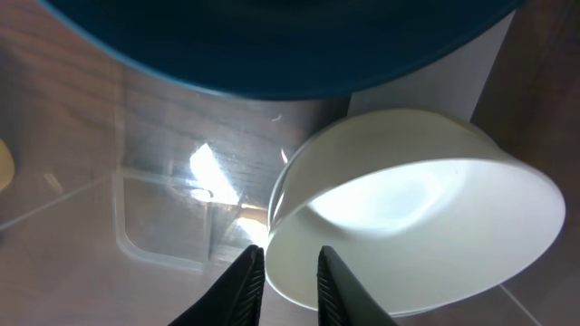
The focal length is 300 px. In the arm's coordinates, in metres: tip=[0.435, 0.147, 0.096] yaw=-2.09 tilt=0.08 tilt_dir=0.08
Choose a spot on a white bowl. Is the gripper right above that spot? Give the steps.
White bowl: pixel (401, 190)
Spot straight below the gripper: (295, 158)
Gap right in the picture ≈ 0.069 m
Gap up in the picture ≈ -0.017 m
Picture right, in the arm's axes = (cos(yaw), sin(yaw)) = (cos(-2.09), sin(-2.09)) = (-0.496, -0.868)
Picture up, in the arm's axes = (-sin(yaw), cos(yaw)) = (0.868, -0.496)
Move = gap right × picture right + gap up × picture up = 0.069 × (-0.496, -0.868) + (-0.017) × (0.868, -0.496) = (-0.049, -0.051) m
Goal = tip + move = (0.435, 0.147) + (-0.049, -0.051) = (0.386, 0.096) m
Distance to move = √((-0.049)² + (-0.051)²) = 0.071 m
Lined up (within 0.02 m)? 0.071 ≥ 0.02, so no
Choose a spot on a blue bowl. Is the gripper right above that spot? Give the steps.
Blue bowl: pixel (256, 49)
Spot straight below the gripper: (295, 158)
Gap right in the picture ≈ -0.013 m
Gap up in the picture ≈ 0.067 m
Picture right, in the arm's axes = (cos(yaw), sin(yaw)) = (cos(-2.09), sin(-2.09)) = (-0.496, -0.868)
Picture up, in the arm's axes = (-sin(yaw), cos(yaw)) = (0.868, -0.496)
Move = gap right × picture right + gap up × picture up = -0.013 × (-0.496, -0.868) + 0.067 × (0.868, -0.496) = (0.065, -0.022) m
Goal = tip + move = (0.435, 0.147) + (0.065, -0.022) = (0.500, 0.125) m
Distance to move = √(0.065² + (-0.022)²) = 0.069 m
Lined up (within 0.02 m)? 0.069 ≥ 0.02, so no
